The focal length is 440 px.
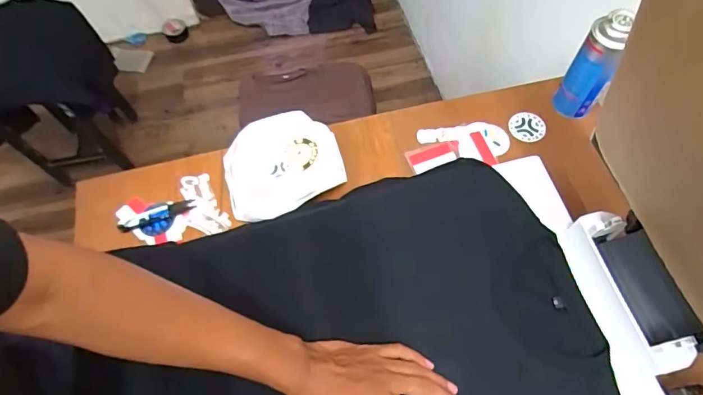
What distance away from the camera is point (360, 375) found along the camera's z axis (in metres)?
0.452

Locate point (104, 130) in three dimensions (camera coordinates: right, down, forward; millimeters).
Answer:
(-929, -253, 1670)

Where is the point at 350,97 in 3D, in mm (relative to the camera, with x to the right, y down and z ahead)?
(-2, -256, 1133)

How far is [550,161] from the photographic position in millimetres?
753

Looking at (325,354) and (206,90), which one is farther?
(206,90)

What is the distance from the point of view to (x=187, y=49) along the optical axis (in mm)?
2102

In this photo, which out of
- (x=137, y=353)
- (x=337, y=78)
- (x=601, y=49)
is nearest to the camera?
(x=137, y=353)

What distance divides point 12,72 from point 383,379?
1348 millimetres

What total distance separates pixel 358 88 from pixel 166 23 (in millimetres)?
1317

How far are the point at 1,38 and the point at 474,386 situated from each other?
4.747ft

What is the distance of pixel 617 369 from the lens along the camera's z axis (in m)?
0.474

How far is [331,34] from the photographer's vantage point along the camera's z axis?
2.008 meters

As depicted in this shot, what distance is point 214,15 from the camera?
2.058m

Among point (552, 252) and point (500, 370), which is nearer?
point (500, 370)

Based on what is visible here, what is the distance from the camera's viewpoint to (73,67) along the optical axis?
1255 millimetres

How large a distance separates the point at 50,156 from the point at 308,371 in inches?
64.89

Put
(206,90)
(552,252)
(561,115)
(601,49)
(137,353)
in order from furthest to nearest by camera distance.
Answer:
(206,90) → (561,115) → (601,49) → (552,252) → (137,353)

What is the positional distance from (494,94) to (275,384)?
0.600 m

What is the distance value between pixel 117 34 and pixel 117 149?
575 millimetres

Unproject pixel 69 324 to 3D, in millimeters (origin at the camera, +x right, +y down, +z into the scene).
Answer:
(-215, 97, 338)

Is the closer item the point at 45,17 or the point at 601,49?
the point at 601,49

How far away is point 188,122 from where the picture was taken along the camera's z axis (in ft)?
5.780

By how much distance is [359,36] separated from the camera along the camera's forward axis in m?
2.015
